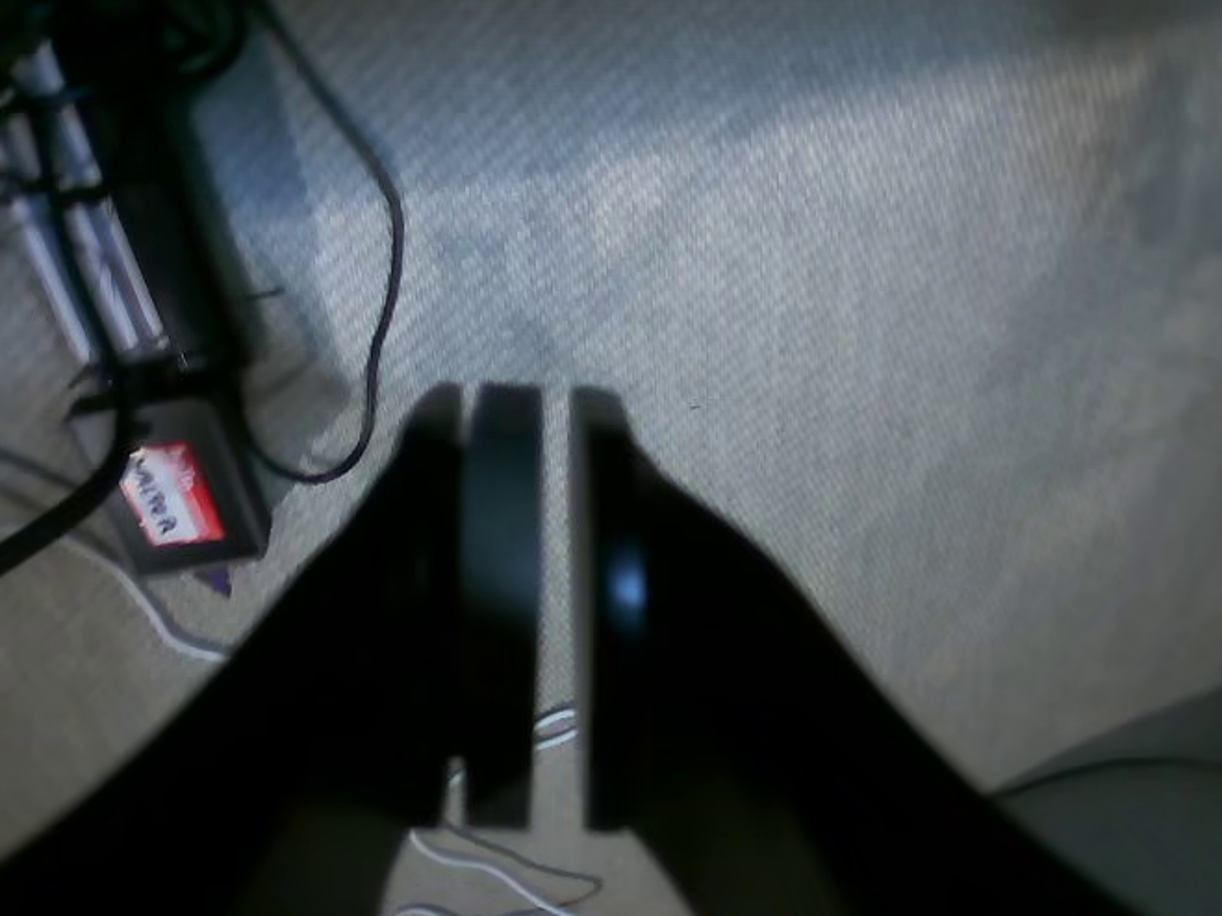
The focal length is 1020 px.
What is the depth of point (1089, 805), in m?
1.104
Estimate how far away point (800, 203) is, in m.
0.670
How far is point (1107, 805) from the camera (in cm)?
110.4
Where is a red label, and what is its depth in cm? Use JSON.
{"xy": [167, 490], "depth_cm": 65.5}
